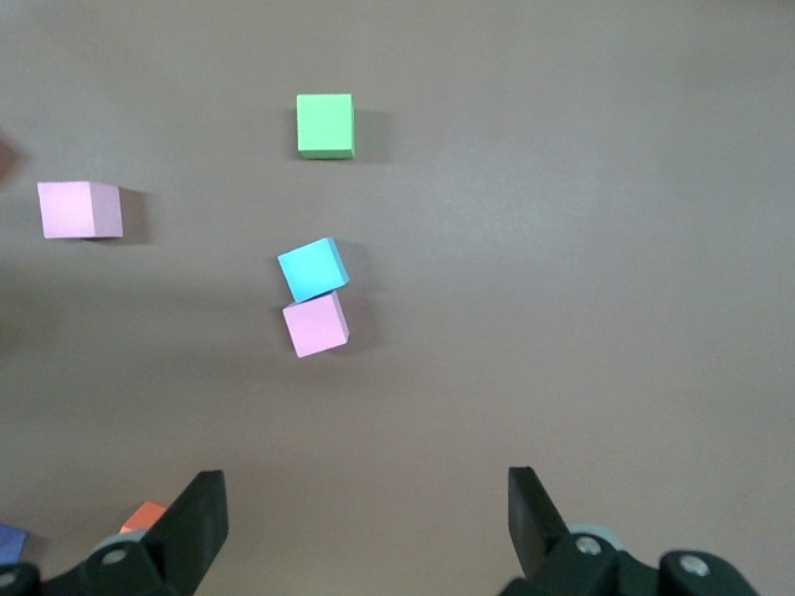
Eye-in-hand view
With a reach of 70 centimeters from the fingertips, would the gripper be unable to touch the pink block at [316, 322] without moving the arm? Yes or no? no
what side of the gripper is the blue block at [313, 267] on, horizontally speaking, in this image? left
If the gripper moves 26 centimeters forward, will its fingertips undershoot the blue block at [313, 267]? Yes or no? yes
